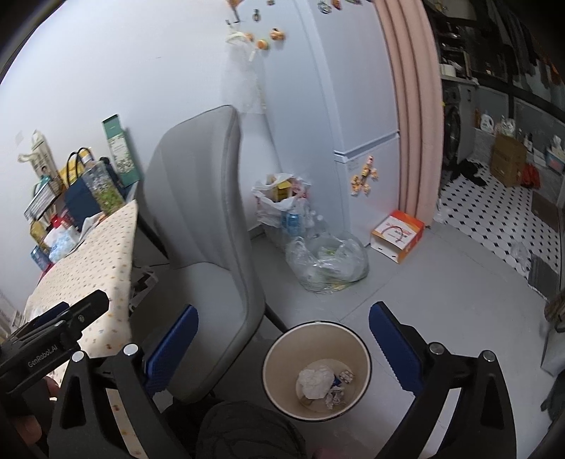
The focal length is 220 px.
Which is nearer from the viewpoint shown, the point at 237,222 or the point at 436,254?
the point at 237,222

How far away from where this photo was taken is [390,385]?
2.021ft

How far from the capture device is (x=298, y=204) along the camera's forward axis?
1.061m

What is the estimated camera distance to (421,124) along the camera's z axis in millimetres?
758

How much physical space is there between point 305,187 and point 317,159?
214 mm

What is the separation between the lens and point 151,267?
116.9 centimetres

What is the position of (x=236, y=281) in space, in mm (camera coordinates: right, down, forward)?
(-109, 93, 498)

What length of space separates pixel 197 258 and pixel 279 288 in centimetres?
51.6

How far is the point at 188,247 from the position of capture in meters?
0.700

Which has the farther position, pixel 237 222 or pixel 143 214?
pixel 143 214

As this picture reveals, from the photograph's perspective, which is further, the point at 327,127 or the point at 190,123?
the point at 327,127

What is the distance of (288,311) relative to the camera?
39.08 inches

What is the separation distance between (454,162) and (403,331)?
2083mm

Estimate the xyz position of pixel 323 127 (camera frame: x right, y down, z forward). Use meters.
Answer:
(0.160, -0.451, 0.756)

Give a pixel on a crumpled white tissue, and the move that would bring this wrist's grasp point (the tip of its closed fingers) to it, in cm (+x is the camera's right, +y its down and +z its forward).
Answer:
[315,380], offset (10.0, 38.5, 43.0)

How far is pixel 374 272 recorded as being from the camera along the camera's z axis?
40.52 inches

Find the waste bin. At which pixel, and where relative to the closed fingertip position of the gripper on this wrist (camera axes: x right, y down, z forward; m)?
(279,385), offset (-0.009, 0.336, 0.348)

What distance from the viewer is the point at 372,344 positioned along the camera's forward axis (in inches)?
30.32

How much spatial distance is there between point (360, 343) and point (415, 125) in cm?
97.1
